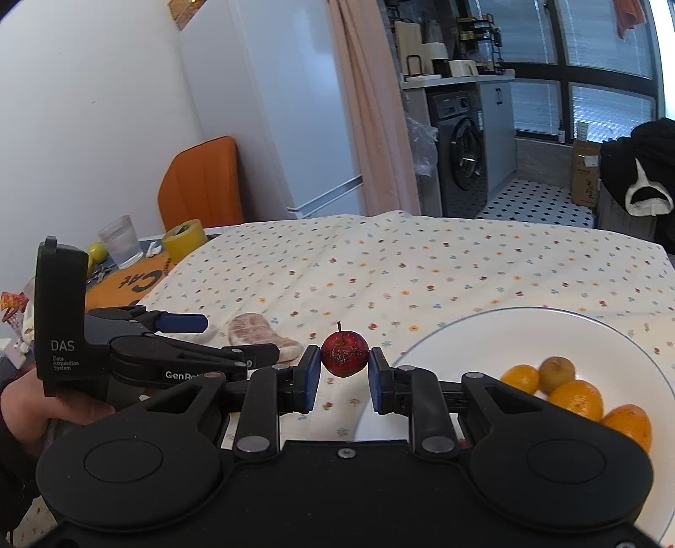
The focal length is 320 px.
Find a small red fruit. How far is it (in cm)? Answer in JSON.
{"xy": [344, 353], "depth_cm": 13.4}
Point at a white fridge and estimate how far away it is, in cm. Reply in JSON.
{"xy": [287, 105], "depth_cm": 84.9}
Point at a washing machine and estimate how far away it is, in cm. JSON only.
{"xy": [462, 153], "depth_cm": 154.9}
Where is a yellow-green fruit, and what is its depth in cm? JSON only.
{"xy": [96, 251], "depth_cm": 62.6}
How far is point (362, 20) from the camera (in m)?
0.843
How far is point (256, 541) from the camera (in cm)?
3.2
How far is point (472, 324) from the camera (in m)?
0.200
